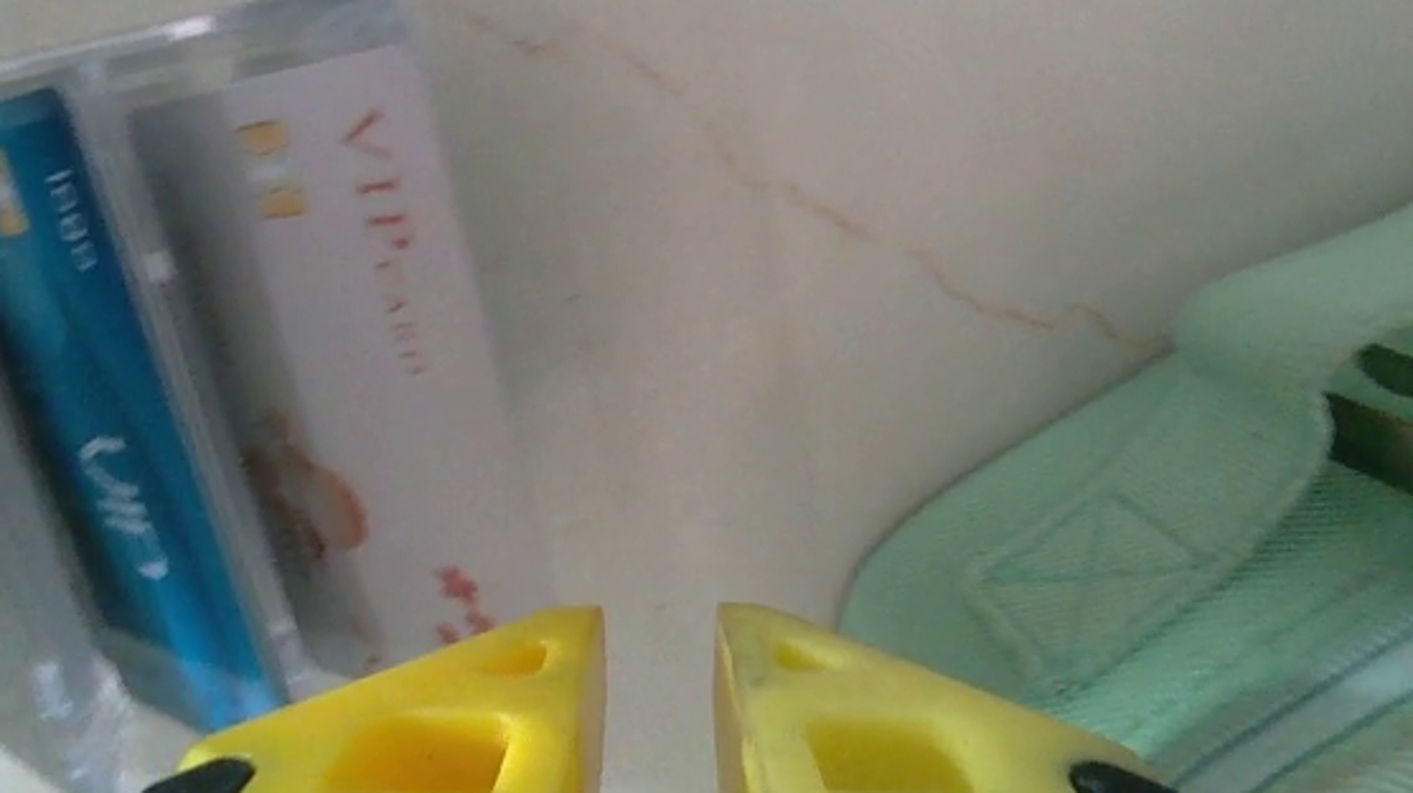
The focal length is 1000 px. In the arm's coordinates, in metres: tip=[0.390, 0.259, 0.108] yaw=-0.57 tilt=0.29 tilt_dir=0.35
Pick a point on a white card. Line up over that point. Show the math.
White card: at (362, 372)
Going straight down, the gripper lands at: (571, 372)
Error right in the image ≈ -0.030 m
Error up in the image ≈ 0.017 m
Image right, in the arm's axes = (cos(yaw), sin(yaw)) = (cos(-0.57), sin(-0.57)) = (0.842, -0.540)
Image up, in the arm's axes = (-sin(yaw), cos(yaw)) = (0.540, 0.842)
Move = error right × image right + error up × image up = -0.030 × (0.842, -0.540) + 0.017 × (0.540, 0.842) = (-0.016, 0.031) m
Target = tip + move = (0.390, 0.259) + (-0.016, 0.031) = (0.374, 0.290) m
Length of the move = √((-0.016)² + 0.031²) = 0.035 m
Already lined up (within 0.02 m)? 0.035 ≥ 0.02, so no
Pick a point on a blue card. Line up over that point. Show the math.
Blue card: at (80, 372)
Going straight down, the gripper lands at: (571, 372)
Error right in the image ≈ -0.065 m
Error up in the image ≈ 0.015 m
Image right, in the arm's axes = (cos(yaw), sin(yaw)) = (cos(-0.57), sin(-0.57)) = (0.842, -0.540)
Image up, in the arm's axes = (-sin(yaw), cos(yaw)) = (0.540, 0.842)
Move = error right × image right + error up × image up = -0.065 × (0.842, -0.540) + 0.015 × (0.540, 0.842) = (-0.047, 0.048) m
Target = tip + move = (0.390, 0.259) + (-0.047, 0.048) = (0.343, 0.307) m
Length of the move = √((-0.047)² + 0.048²) = 0.067 m
Already lined up (within 0.02 m)? 0.067 ≥ 0.02, so no
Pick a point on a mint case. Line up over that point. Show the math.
Mint case: at (1160, 578)
Going straight down, the gripper lands at: (571, 372)
Error right in the image ≈ 0.079 m
Error up in the image ≈ -0.017 m
Image right, in the arm's axes = (cos(yaw), sin(yaw)) = (cos(-0.57), sin(-0.57)) = (0.842, -0.540)
Image up, in the arm's axes = (-sin(yaw), cos(yaw)) = (0.540, 0.842)
Move = error right × image right + error up × image up = 0.079 × (0.842, -0.540) + (-0.017) × (0.540, 0.842) = (0.057, -0.057) m
Target = tip + move = (0.390, 0.259) + (0.057, -0.057) = (0.447, 0.202) m
Length of the move = √(0.057² + (-0.057)²) = 0.081 m
Already lined up (within 0.02 m)? 0.081 ≥ 0.02, so no
